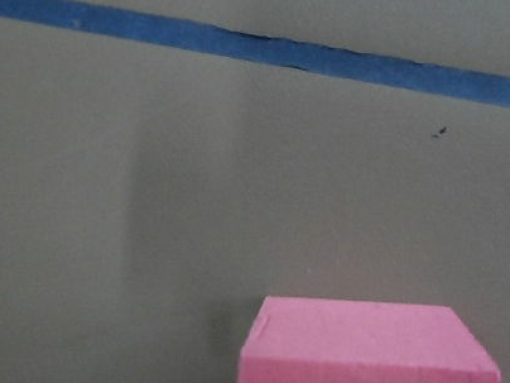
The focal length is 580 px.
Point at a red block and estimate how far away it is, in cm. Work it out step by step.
Pixel: (343, 378)
Edges: (239, 376), (499, 376)
Span in pixels = 499 - 239 = 260 px
Real span ≈ 6.1 cm
Distance = focal length × real span / span in pixels = 580 × 6.1 / 260 = 13.6 cm
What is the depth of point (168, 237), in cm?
19.8
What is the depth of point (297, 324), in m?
0.165
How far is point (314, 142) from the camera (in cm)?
19.8
